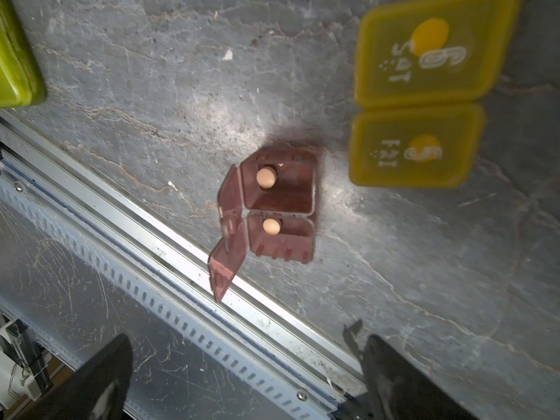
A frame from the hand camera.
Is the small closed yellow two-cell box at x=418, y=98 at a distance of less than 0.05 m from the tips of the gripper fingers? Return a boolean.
False
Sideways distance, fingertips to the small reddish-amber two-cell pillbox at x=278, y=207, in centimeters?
Around 1.3 cm right.
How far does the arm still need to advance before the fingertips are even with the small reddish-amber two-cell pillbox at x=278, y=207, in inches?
The small reddish-amber two-cell pillbox at x=278, y=207 is 1.9 in ahead.
